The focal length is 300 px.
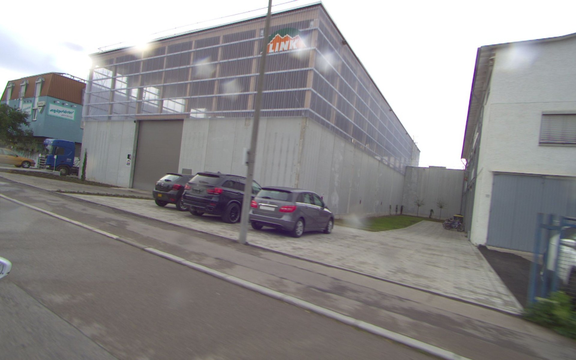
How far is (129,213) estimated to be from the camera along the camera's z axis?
942 cm

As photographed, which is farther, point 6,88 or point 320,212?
point 6,88

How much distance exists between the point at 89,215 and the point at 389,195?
38.4 metres

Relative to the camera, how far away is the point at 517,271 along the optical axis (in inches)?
350

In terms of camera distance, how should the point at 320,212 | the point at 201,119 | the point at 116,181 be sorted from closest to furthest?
the point at 320,212 < the point at 201,119 < the point at 116,181

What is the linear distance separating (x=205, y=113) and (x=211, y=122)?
2.52ft

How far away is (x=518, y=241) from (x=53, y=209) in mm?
18245

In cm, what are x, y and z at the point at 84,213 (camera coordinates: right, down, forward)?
(-598, 70, 863)

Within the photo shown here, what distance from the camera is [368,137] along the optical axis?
96.2ft

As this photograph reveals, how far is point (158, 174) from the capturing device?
2521cm

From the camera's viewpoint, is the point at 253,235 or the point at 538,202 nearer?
the point at 253,235

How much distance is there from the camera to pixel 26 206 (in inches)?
342

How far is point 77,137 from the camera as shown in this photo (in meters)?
39.3

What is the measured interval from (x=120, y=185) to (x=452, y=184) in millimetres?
46399

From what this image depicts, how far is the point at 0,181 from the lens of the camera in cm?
1398

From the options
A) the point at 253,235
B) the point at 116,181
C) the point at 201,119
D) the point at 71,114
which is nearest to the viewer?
the point at 253,235

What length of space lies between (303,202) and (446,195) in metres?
45.5

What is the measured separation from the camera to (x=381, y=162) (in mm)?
35453

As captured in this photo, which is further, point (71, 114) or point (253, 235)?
point (71, 114)

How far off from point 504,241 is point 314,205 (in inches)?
393

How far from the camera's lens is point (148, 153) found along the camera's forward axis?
2616 cm

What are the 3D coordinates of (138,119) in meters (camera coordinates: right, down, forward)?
(-13.55, -5.93, 26.53)

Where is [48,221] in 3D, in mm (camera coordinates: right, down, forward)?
(-5825, 775, 7163)
